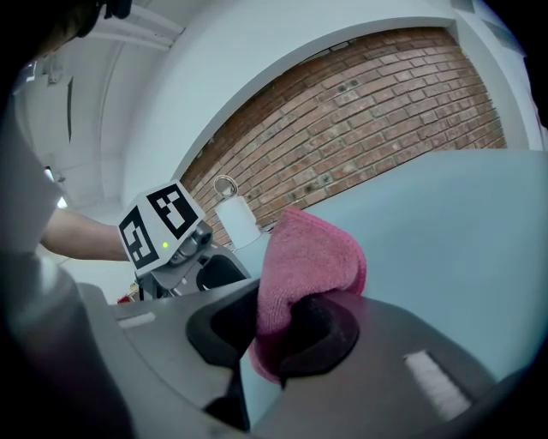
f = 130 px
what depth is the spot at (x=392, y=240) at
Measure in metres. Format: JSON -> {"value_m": 0.139}
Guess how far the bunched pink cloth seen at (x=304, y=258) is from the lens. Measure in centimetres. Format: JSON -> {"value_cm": 9.0}
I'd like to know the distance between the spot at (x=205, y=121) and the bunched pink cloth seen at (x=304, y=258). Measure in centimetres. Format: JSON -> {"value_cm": 82.4}
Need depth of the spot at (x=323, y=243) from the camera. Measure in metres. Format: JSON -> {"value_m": 0.096}
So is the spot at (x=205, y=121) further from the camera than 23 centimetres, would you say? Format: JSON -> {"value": true}
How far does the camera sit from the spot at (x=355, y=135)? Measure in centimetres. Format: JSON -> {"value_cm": 45.5}
